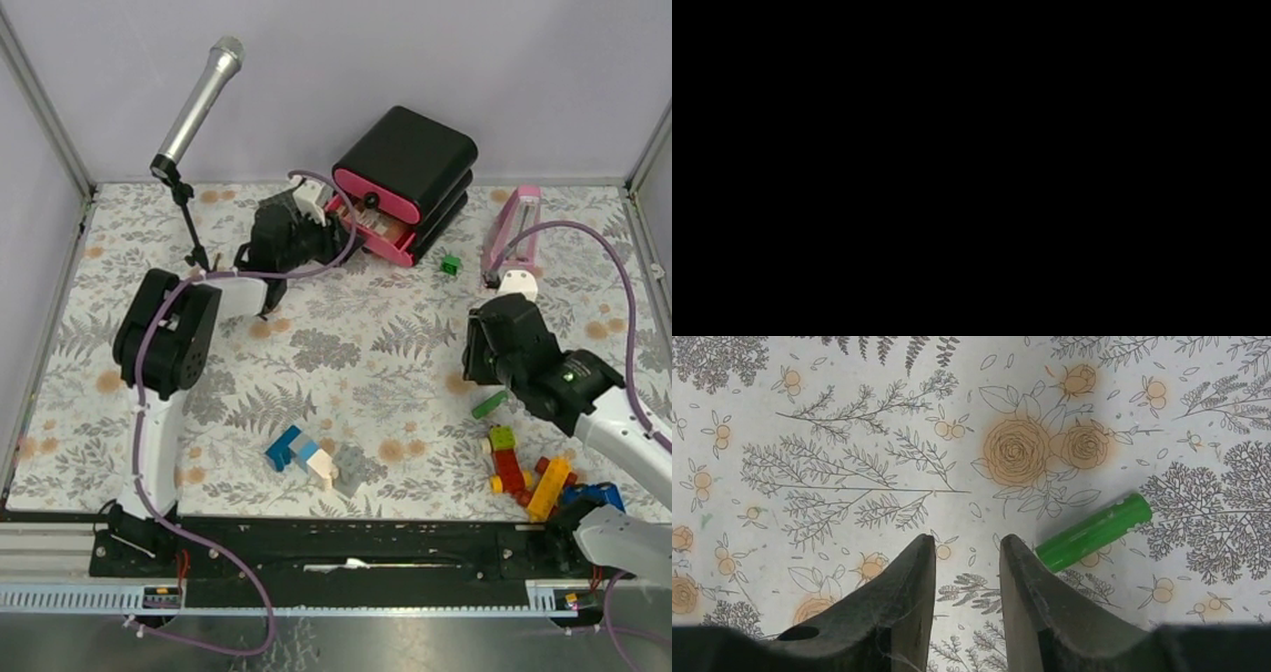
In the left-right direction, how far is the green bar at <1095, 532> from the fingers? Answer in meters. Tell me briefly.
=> 0.072 m to the right or so.
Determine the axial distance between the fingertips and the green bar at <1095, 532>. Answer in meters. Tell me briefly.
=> 0.073 m forward.
